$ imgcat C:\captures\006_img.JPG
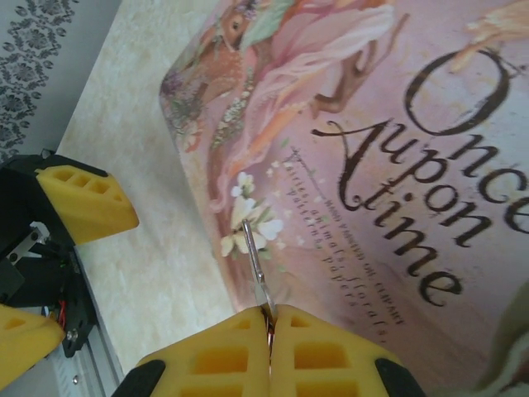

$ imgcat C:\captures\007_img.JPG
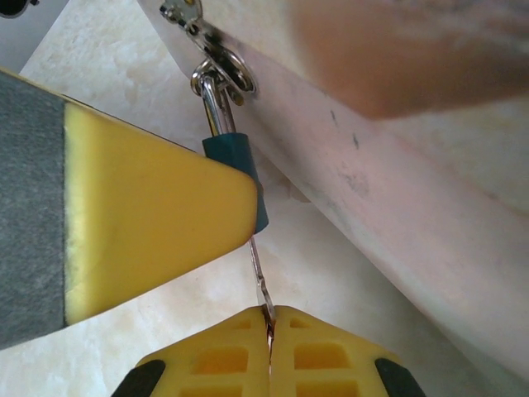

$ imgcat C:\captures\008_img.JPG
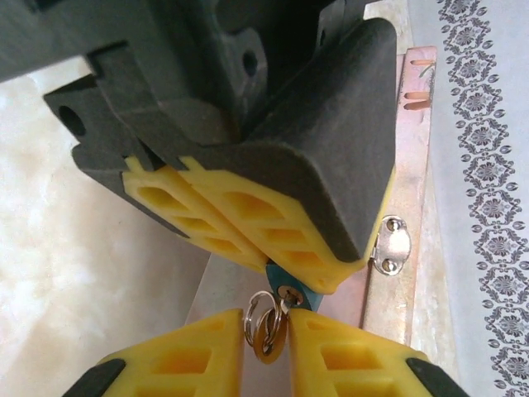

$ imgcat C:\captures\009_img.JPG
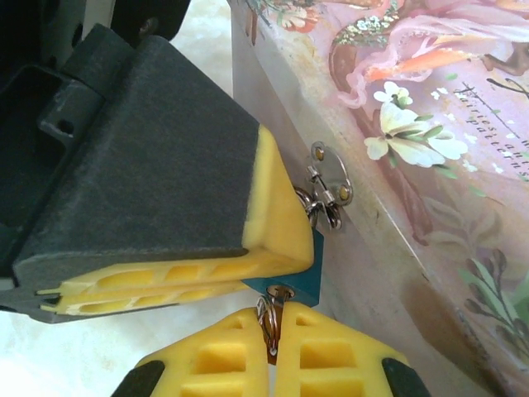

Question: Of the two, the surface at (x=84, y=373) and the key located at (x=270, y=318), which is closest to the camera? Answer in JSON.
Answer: {"value": "key located at (x=270, y=318)"}

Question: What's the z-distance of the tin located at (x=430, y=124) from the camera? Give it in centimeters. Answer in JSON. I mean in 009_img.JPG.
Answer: {"value_cm": 9.0}

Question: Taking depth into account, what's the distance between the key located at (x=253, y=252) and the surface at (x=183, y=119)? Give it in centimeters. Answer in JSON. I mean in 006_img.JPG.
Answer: {"value_cm": 9.6}

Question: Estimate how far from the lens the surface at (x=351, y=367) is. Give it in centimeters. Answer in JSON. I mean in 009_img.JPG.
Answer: {"value_cm": 6.4}

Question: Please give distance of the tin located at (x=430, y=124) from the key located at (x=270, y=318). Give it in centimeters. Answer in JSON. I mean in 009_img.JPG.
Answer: {"value_cm": 6.8}

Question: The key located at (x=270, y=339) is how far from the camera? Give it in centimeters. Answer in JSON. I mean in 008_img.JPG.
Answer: {"value_cm": 9.2}

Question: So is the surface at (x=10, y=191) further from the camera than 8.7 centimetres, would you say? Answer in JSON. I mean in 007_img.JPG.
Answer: {"value": false}

